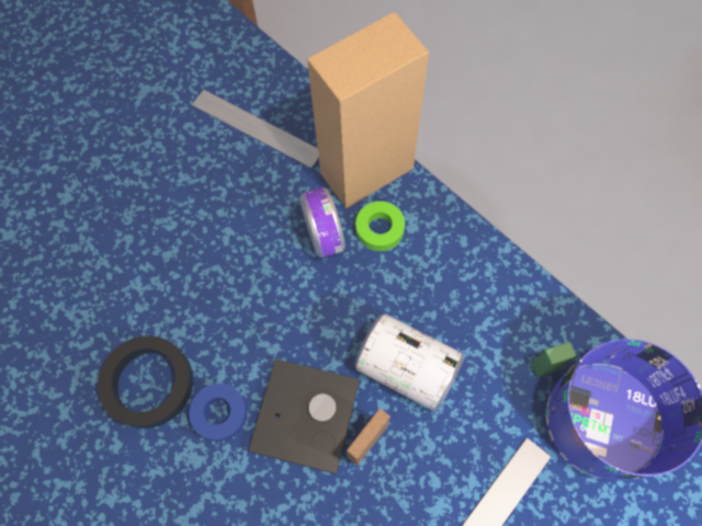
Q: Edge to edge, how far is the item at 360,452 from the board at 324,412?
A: 0.8cm
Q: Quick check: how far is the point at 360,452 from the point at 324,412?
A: 8.7cm
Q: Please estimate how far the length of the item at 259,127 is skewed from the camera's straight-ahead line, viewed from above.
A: 57 deg
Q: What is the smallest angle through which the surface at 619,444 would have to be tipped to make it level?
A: 0 deg
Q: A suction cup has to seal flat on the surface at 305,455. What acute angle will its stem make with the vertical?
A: 0 deg
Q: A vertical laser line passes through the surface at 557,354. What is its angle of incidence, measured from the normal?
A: 1 deg
